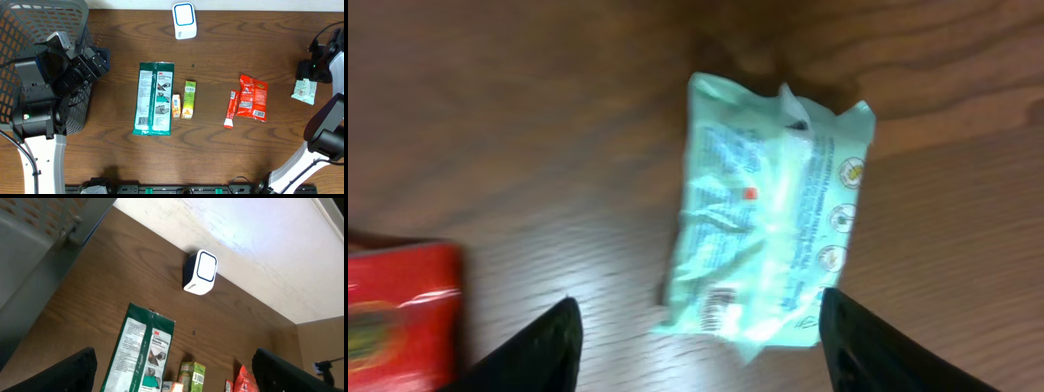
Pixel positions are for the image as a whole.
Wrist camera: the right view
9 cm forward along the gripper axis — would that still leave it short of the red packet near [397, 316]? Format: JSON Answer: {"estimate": false}
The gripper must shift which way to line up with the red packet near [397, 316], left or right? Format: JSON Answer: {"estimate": "left"}
